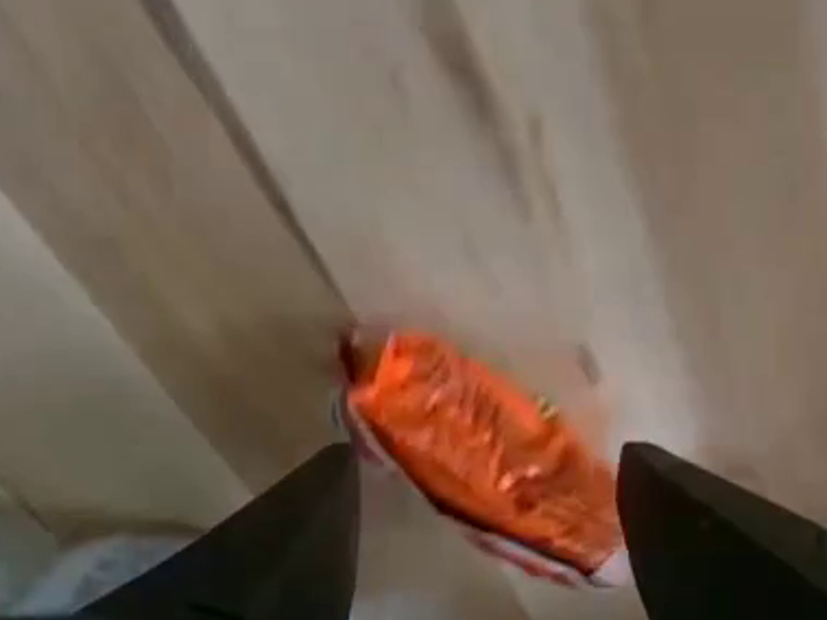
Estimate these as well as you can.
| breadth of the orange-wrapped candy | 3.1 cm |
